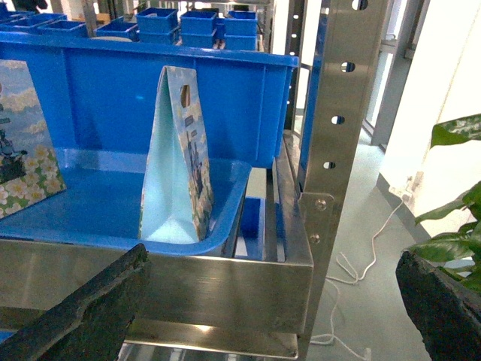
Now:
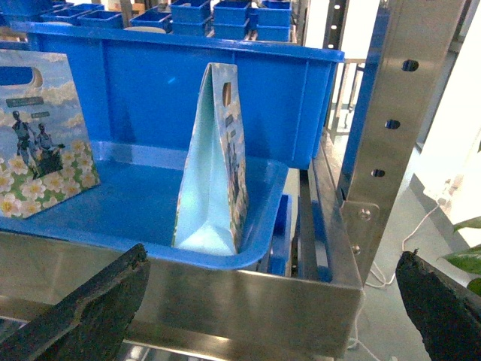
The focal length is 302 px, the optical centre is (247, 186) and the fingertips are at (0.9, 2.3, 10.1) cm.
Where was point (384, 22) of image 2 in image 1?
[323, 30]
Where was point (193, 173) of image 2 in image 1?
[155, 169]
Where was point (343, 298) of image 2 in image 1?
[296, 275]
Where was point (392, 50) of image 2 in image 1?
[331, 54]
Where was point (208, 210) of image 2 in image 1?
[172, 205]
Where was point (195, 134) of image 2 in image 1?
[154, 133]
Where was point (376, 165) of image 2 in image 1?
[327, 157]
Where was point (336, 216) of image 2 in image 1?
[294, 208]
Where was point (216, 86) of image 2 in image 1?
[173, 88]
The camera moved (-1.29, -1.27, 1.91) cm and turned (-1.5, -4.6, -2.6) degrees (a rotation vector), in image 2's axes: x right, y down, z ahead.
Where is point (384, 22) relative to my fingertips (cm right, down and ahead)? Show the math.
Same point in image 1: (323, 30)
Lens distortion: small
With the camera's turn undone = (323, 30) rotated by (1.5, 4.6, 2.6) degrees = (358, 20)
Disparity in x = 358 − 384 = -26 px
Pixels from centre = 358 − 247 = 111 px
Depth = (focal length × move right − pixels from centre × move ahead) / disparity = (302 × (-1.29) − 111 × 1.91) / (-26) = (-389.58 − 212.01) / (-26) = -601.59 / (-26) = 23.1 cm
Right of the camera = (x − centre x) × depth / focal length = (384 − 247) × 23.1 / 302 = 10.5 cm
Down from the camera = (y − centre y) × depth / focal length = (22 − 186) × 23.1 / 302 = -12.5 cm
Offset = (right, down, depth) − fingertips = (10.5, -12.5, 23.1) − (0.9, 2.3, 10.1) = (9.6, -14.8, 13.0) cm
Would the fingertips close on that exact spot? no
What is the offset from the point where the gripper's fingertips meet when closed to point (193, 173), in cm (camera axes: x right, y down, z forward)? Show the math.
Same point in image 1: (155, 169)
Lens distortion: small
With the camera's turn undone = (155, 169) rotated by (1.5, 4.6, 2.6) degrees = (182, 158)
Disparity in y = 158 − 173 = -15 px
Pixels from centre = 158 − 186 = -28 px
Depth = (focal length × move down − pixels from centre × move ahead) / disparity = (302 × (-1.27) − (-28) × 1.91) / (-15) = (-383.54 − (-53.48)) / (-15) = -330.06 / (-15) = 22.0 cm
Right of the camera = (x − centre x) × depth / focal length = (193 − 247) × 22.0 / 302 = -3.9 cm
Down from the camera = (y − centre y) × depth / focal length = (173 − 186) × 22.0 / 302 = -0.9 cm
Offset = (right, down, depth) − fingertips = (-3.9, -0.9, 22.0) − (0.9, 2.3, 10.1) = (-4.8, -3.2, 11.9) cm
Would the fingertips close on that exact spot? no
